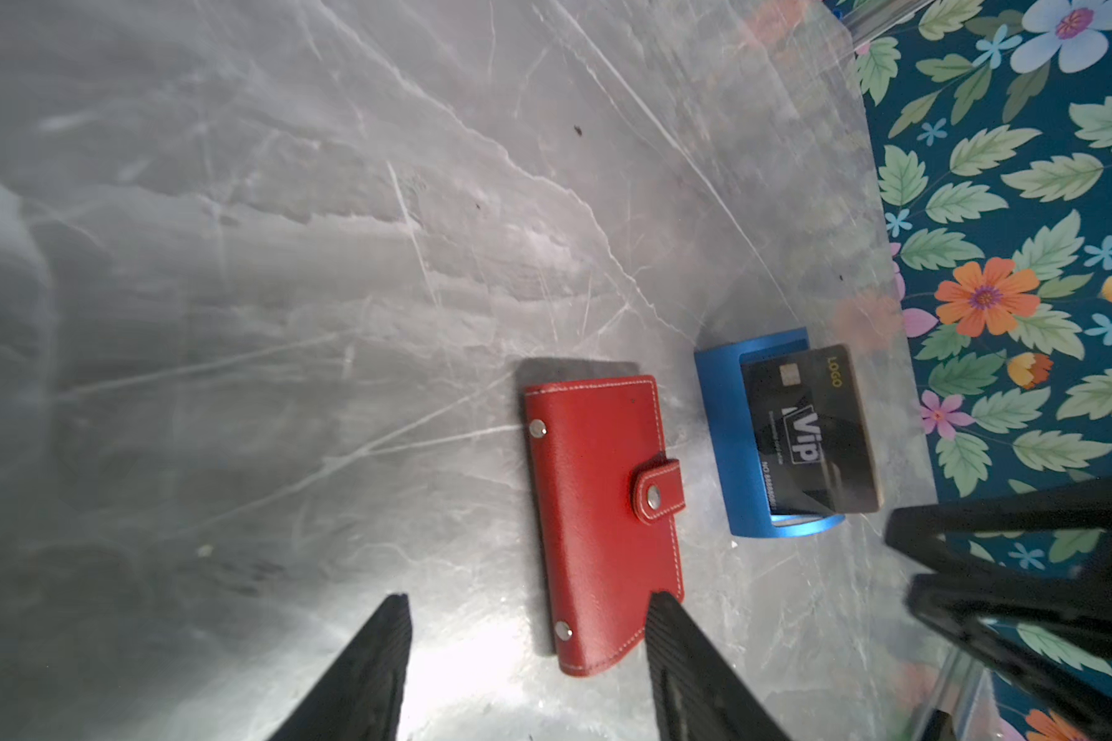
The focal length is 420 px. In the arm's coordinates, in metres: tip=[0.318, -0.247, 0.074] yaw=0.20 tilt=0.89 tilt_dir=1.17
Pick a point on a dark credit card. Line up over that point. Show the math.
Dark credit card: pixel (807, 434)
Going straight down, the gripper lands at: (429, 573)
Error right in the picture ≈ 0.199 m
Error up in the picture ≈ 0.051 m
Picture right, in the arm's axes = (cos(yaw), sin(yaw)) = (cos(0.20), sin(0.20)) = (0.980, 0.199)
Picture up, in the arm's axes = (-sin(yaw), cos(yaw)) = (-0.199, 0.980)
Move = error right * picture right + error up * picture up = 0.199 * (0.980, 0.199) + 0.051 * (-0.199, 0.980) = (0.185, 0.090) m
Goal = tip + move = (0.318, -0.247) + (0.185, 0.090) = (0.503, -0.157) m
Length of the move = sqrt(0.185^2 + 0.090^2) = 0.206 m
Lined up before the move (within 0.02 m)? 0.206 >= 0.02, so no
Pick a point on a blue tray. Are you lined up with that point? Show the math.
Blue tray: pixel (723, 421)
Going straight down, the gripper lands at: (429, 573)
Error right in the picture ≈ 0.171 m
Error up in the picture ≈ 0.059 m
Picture right, in the arm's axes = (cos(yaw), sin(yaw)) = (cos(0.20), sin(0.20)) = (0.980, 0.199)
Picture up, in the arm's axes = (-sin(yaw), cos(yaw)) = (-0.199, 0.980)
Move = error right * picture right + error up * picture up = 0.171 * (0.980, 0.199) + 0.059 * (-0.199, 0.980) = (0.156, 0.092) m
Goal = tip + move = (0.318, -0.247) + (0.156, 0.092) = (0.474, -0.155) m
Length of the move = sqrt(0.156^2 + 0.092^2) = 0.181 m
Lined up (within 0.02 m)? 0.181 >= 0.02, so no
